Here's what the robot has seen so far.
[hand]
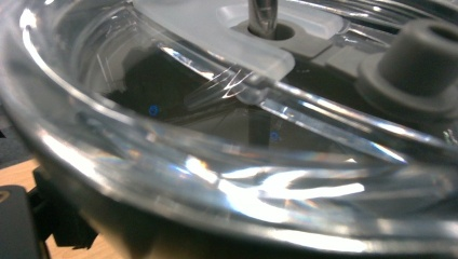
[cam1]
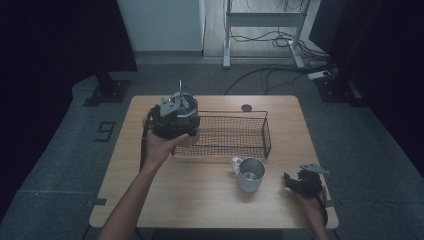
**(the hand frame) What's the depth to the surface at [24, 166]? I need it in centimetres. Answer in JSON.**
{"result_cm": 40.7}

